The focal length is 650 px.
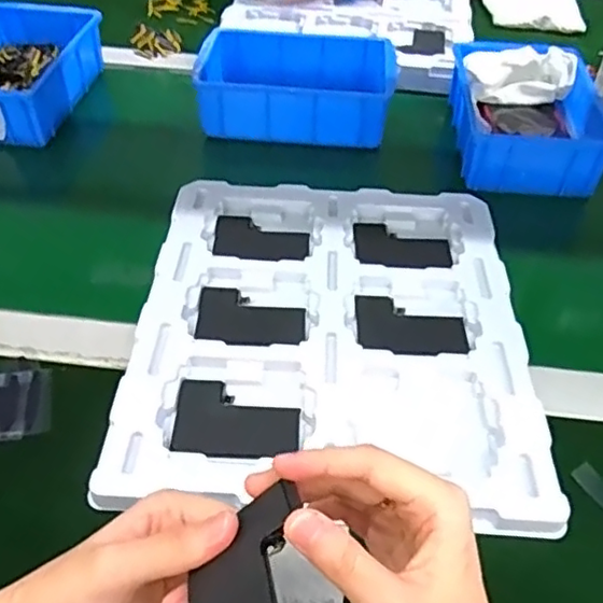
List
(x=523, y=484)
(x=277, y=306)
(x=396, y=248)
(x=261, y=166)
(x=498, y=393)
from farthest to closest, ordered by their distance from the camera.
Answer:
(x=261, y=166) → (x=396, y=248) → (x=277, y=306) → (x=498, y=393) → (x=523, y=484)

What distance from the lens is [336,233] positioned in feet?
1.78

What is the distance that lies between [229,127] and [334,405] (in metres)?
0.35

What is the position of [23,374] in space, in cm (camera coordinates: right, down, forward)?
(-19.0, 4.9, 44.0)

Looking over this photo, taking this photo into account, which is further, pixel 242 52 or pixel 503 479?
pixel 242 52

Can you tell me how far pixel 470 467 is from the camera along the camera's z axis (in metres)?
0.39

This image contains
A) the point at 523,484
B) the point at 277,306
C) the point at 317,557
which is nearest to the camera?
the point at 317,557

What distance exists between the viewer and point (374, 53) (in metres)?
0.70

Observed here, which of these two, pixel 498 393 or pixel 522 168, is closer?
pixel 498 393

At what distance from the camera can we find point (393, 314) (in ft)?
1.59

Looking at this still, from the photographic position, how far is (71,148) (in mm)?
690

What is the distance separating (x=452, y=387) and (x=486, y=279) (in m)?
0.11

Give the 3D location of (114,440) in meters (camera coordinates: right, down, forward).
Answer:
(-0.114, 0.085, 0.393)

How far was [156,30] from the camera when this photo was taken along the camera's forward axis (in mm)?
827

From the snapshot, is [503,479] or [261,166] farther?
[261,166]

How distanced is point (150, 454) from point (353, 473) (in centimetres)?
17.0

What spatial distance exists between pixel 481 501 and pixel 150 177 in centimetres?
46.8

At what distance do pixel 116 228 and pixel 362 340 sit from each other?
333 millimetres

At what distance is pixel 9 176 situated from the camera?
66.6 cm

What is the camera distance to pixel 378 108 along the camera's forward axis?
63.1 cm

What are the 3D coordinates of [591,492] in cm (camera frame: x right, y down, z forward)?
(17.5, 11.5, 39.0)

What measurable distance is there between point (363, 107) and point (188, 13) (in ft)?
1.25

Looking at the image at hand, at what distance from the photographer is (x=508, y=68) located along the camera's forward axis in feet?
2.22
